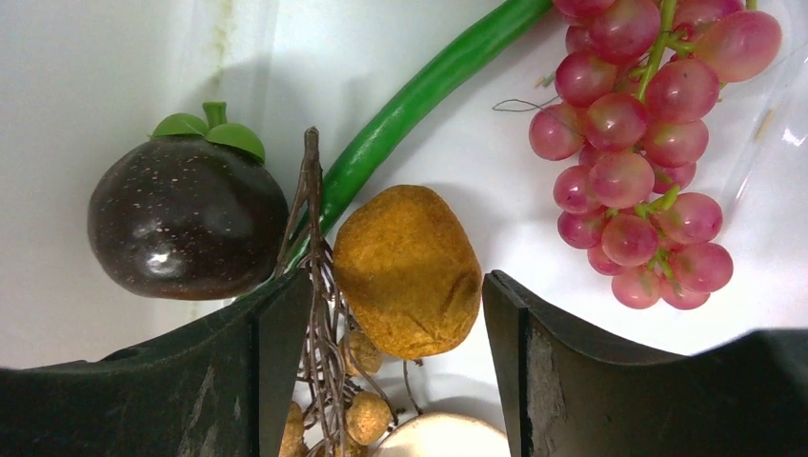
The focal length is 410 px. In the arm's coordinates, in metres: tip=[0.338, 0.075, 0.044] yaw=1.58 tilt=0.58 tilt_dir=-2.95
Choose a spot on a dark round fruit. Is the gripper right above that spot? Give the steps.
Dark round fruit: at (189, 209)
Where the gripper would land: (395, 278)
Gap right in the image ≈ -0.062 m
Gap up in the image ≈ 0.029 m
Image right, in the arm's axes = (cos(yaw), sin(yaw)) = (cos(1.58), sin(1.58)) = (-0.009, 1.000)
Image up, in the arm's axes = (-sin(yaw), cos(yaw)) = (-1.000, -0.009)
Move = gap right × image right + gap up × image up = -0.062 × (-0.009, 1.000) + 0.029 × (-1.000, -0.009) = (-0.028, -0.062) m
New position = tip + move = (0.338, 0.075) + (-0.028, -0.062) = (0.310, 0.013) m
Distance to move = √((-0.028)² + (-0.062)²) = 0.068 m
Lined up (within 0.02 m)? 0.068 ≥ 0.02, so no
